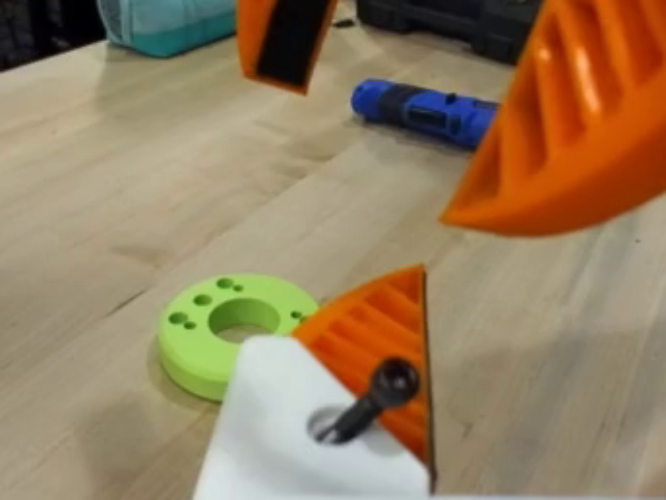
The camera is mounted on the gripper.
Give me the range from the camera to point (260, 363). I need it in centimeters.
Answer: 17 cm
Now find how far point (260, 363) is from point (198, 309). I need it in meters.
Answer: 0.21 m
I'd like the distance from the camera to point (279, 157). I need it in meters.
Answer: 0.55 m
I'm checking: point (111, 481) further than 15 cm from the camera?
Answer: Yep
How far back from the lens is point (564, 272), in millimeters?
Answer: 449 mm
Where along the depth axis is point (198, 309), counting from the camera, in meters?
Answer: 0.37 m
